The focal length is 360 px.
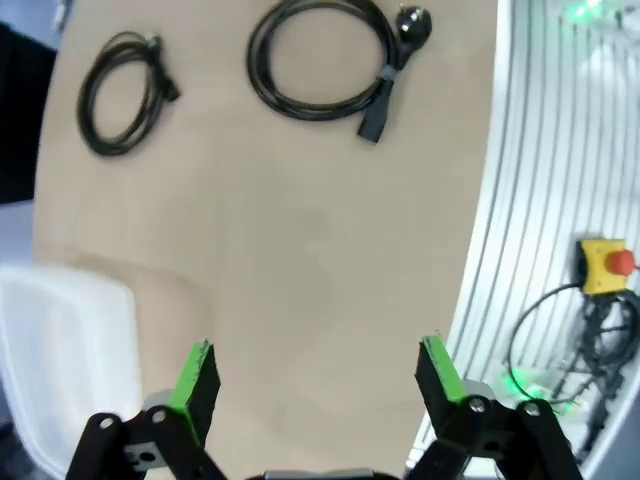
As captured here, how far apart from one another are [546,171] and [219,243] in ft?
1.55

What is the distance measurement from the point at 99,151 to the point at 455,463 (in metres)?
0.47

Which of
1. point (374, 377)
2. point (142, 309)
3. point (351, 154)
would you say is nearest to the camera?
point (351, 154)

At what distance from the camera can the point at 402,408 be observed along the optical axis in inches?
15.54

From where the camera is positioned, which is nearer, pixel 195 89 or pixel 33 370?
pixel 195 89

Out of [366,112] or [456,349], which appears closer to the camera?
[366,112]

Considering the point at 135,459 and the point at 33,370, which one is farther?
the point at 33,370

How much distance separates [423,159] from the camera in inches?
13.91

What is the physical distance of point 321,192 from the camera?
371 millimetres

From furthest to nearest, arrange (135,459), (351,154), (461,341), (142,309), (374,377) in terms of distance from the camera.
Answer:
(461,341) > (142,309) > (374,377) > (351,154) > (135,459)

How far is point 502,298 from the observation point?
503 mm

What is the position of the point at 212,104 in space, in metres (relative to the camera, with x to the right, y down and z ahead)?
(-0.119, -0.158, 0.373)

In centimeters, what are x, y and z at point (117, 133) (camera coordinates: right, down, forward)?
(-25.4, -14.2, 39.3)

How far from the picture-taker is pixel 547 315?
0.49 m

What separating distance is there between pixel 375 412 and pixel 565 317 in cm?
35.7

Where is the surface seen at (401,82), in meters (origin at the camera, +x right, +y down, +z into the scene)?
(0.085, -0.170, 0.345)

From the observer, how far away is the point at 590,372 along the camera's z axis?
0.46m

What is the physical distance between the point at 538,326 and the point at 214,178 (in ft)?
1.71

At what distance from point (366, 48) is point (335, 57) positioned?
35 mm

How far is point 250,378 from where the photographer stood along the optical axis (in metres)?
0.41

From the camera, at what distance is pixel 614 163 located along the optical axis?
0.45m

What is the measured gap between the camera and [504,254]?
49.3cm

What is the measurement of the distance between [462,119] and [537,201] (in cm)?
23.2
